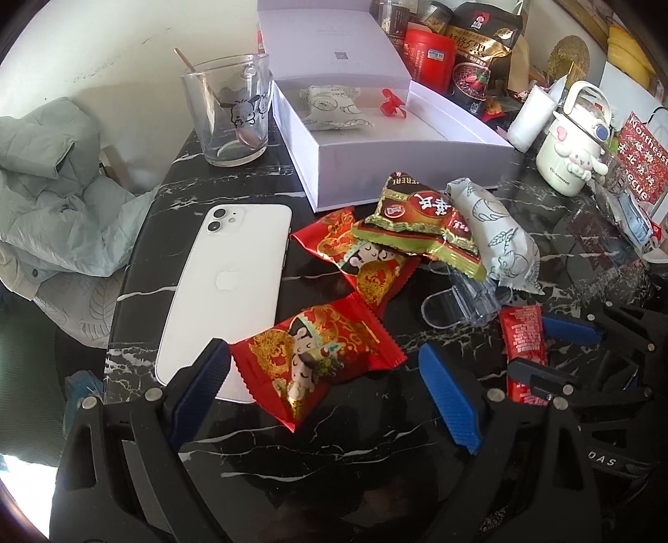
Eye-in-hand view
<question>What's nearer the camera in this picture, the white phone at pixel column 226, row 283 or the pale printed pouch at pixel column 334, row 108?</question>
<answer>The white phone is in front.</answer>
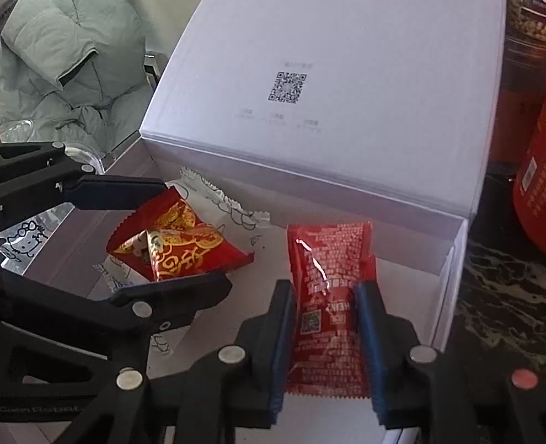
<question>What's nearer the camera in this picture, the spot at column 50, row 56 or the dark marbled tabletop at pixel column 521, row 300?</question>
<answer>The dark marbled tabletop at pixel column 521, row 300 is in front.</answer>
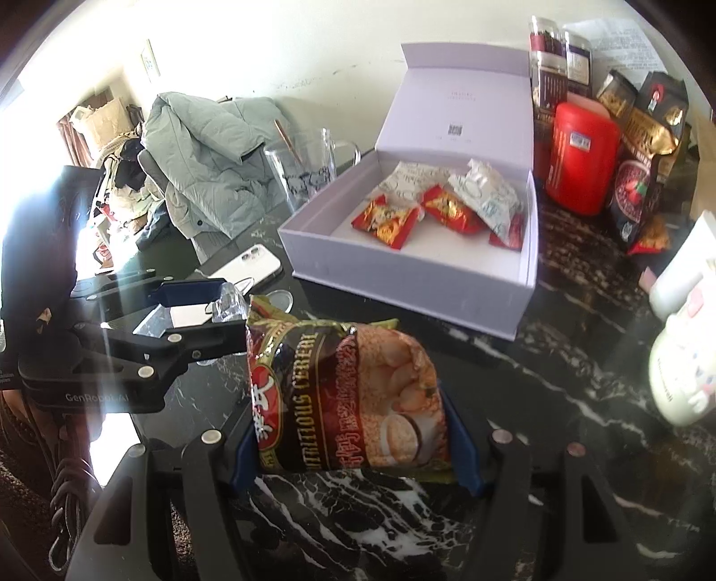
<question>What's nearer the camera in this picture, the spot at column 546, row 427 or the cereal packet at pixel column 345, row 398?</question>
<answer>The cereal packet at pixel column 345, row 398 is in front.</answer>
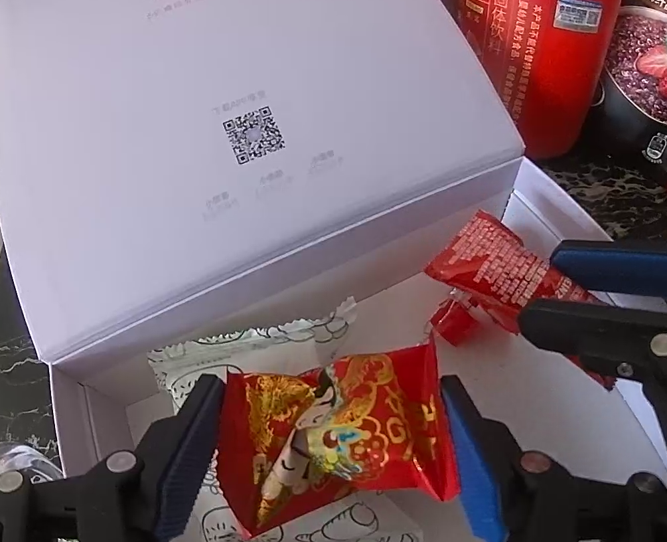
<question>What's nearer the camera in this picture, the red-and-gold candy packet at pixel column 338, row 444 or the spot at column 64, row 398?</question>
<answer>The red-and-gold candy packet at pixel column 338, row 444 is in front.</answer>
